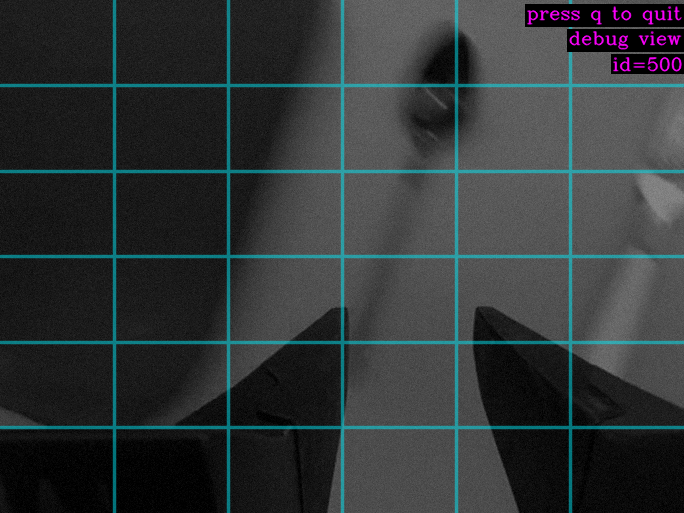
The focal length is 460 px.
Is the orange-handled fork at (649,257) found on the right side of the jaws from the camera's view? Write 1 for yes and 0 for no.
1
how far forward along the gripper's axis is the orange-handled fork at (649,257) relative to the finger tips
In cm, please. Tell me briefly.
About 15.4 cm along the axis.
